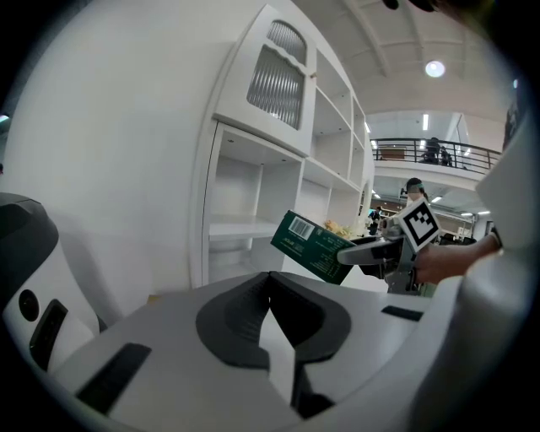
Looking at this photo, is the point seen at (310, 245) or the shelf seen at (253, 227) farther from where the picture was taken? The shelf.
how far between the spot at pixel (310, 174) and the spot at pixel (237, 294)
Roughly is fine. 65 cm.
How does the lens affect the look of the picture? Wide-angle, with curved distortion and dark corners
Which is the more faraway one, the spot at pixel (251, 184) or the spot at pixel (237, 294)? The spot at pixel (251, 184).
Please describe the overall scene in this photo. A wide-angle view looks past dark gripper fingers toward a white cabinet with open shelves and a ribbed glass door. A dark green box with a barcode is in front of the shelves, and a person's hand is on the right near a black-and-white square marker. Behind them is a large indoor space with ceiling lights and an upper level with a railing.
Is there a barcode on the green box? Yes, on a white label
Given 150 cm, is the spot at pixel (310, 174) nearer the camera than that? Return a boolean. True
